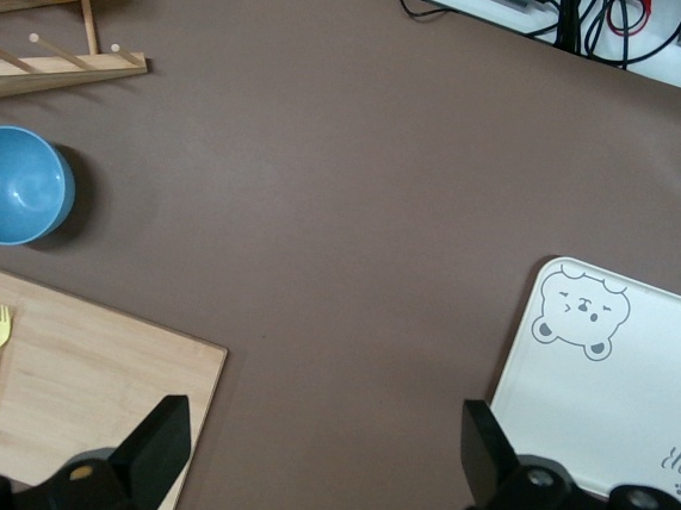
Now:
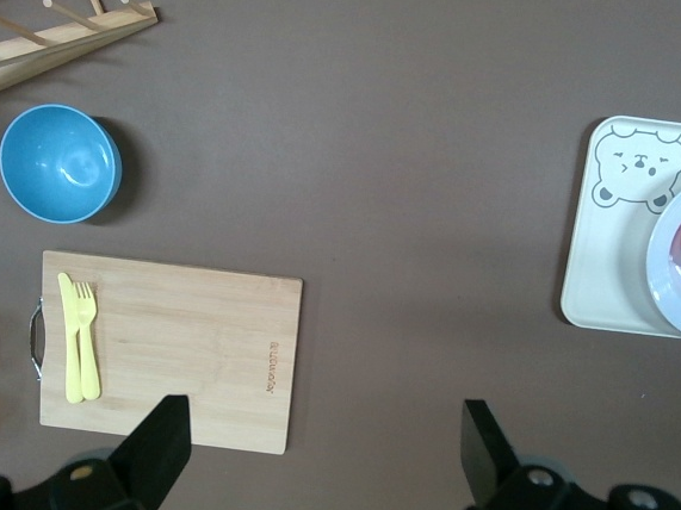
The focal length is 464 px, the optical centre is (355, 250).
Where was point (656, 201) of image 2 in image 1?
[593, 348]
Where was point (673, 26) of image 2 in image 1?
[632, 185]
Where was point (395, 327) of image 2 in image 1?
[310, 418]
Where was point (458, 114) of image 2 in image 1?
[415, 222]
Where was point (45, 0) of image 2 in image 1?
[32, 35]
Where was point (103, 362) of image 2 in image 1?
[0, 391]
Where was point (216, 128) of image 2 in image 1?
[178, 182]
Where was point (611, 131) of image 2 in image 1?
[560, 270]
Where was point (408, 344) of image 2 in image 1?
[320, 440]
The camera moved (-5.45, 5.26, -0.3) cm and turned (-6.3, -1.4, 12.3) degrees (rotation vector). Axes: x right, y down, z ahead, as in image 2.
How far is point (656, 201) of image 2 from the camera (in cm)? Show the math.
In image 1: (593, 348)
Lens distortion: small
With the camera's turn undone = (593, 348) rotated by (6.3, 1.4, -12.3) degrees = (615, 243)
Shift in y = 243 - 201 = 42 px
Pixels from centre = 243 - 250 = -7 px
Depth = (focal length * move down - pixels from centre * move ahead) / shift = (464 * 5.26 - (-7) * (-0.3)) / 42 = (2440.64 - 2.1) / 42 = 2438.54 / 42 = 58.1 cm
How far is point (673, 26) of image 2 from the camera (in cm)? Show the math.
In image 1: (632, 185)
Lens distortion: small
With the camera's turn undone = (632, 185) rotated by (6.3, 1.4, -12.3) degrees = (629, 69)
Shift in x = 629 - 673 = -44 px
Pixels from centre = 629 - 355 = 274 px
Depth = (focal length * move right - pixels from centre * move ahead) / shift = (464 * (-5.45) - 274 * (-0.3)) / (-44) = (-2528.8 - (-82.2)) / (-44) = -2446.6 / (-44) = 55.6 cm
